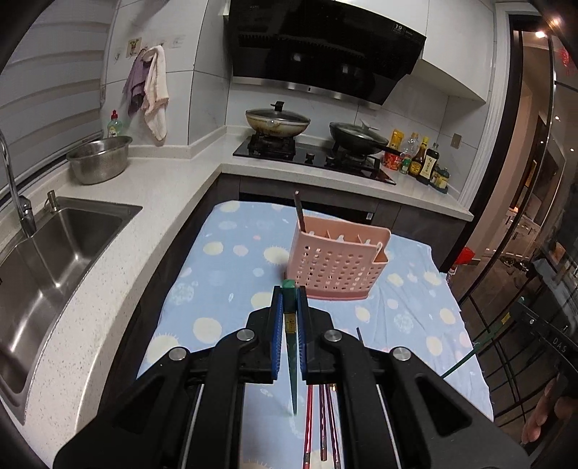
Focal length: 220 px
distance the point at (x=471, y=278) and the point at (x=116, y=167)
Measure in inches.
Looks like 118.5 in.
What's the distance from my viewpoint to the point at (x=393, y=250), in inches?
It's 24.4 in away.
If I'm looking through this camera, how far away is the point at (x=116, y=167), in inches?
I'd say 22.4 in.
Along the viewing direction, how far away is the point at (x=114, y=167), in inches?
Depth: 22.0 in.
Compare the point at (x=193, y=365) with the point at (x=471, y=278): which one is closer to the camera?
The point at (x=193, y=365) sits closer.
